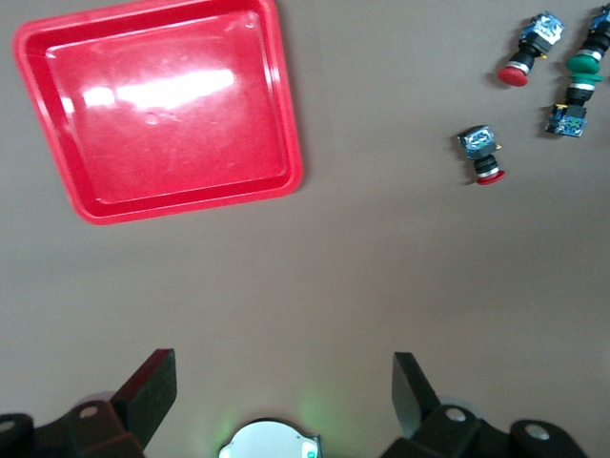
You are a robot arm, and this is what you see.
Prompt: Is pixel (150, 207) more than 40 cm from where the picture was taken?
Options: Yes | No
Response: Yes

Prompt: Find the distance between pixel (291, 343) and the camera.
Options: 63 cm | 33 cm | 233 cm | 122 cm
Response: 63 cm

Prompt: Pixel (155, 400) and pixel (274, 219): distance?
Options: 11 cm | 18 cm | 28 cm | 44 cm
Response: 44 cm

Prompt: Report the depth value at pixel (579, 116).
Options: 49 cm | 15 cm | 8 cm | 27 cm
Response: 49 cm

